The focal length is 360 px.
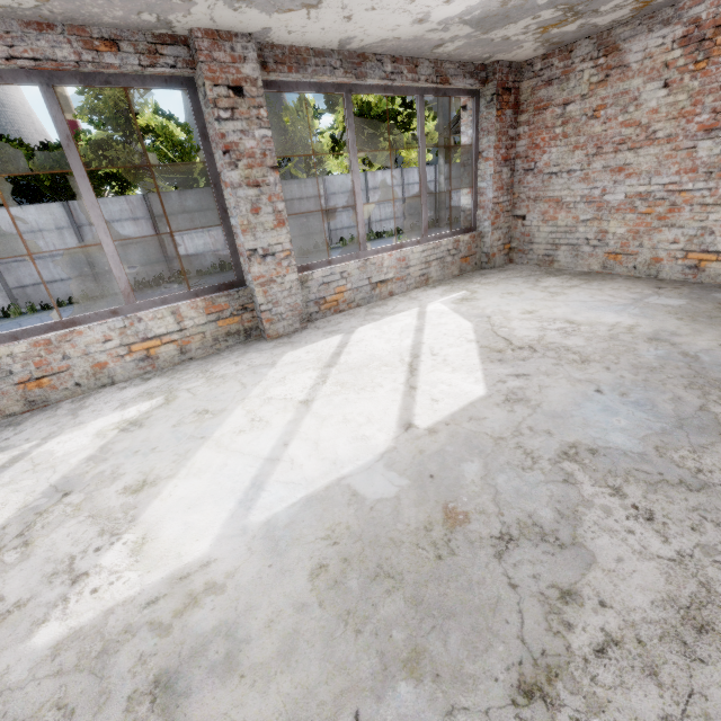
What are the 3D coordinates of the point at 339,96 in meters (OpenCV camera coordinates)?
(-1.23, -15.54, 21.20)

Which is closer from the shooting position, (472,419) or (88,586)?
(88,586)

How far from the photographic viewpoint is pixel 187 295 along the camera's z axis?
431 centimetres

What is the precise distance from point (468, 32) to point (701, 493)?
5.26 metres

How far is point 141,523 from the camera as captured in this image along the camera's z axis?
7.13 feet

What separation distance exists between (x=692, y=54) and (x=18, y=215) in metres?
19.3

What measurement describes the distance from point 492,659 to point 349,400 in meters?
2.06

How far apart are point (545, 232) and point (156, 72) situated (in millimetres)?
6018

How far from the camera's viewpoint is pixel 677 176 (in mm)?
4734

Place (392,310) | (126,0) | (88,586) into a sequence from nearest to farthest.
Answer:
(88,586) < (126,0) < (392,310)

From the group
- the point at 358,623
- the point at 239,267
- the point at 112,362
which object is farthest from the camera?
the point at 239,267

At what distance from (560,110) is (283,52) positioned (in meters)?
4.27

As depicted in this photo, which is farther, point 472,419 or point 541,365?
point 541,365

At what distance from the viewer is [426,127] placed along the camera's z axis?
28359 mm

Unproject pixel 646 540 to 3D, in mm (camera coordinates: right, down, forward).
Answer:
(1363, 858, 1721)

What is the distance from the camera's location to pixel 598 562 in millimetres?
1650

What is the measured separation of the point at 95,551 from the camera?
79.8 inches

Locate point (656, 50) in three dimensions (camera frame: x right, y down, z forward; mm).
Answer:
(3704, -3888, 4516)

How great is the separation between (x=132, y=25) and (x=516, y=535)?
500cm

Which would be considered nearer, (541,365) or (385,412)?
(385,412)

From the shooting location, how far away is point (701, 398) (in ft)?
8.67

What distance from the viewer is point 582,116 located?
5363 mm

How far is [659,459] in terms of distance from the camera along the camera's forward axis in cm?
216
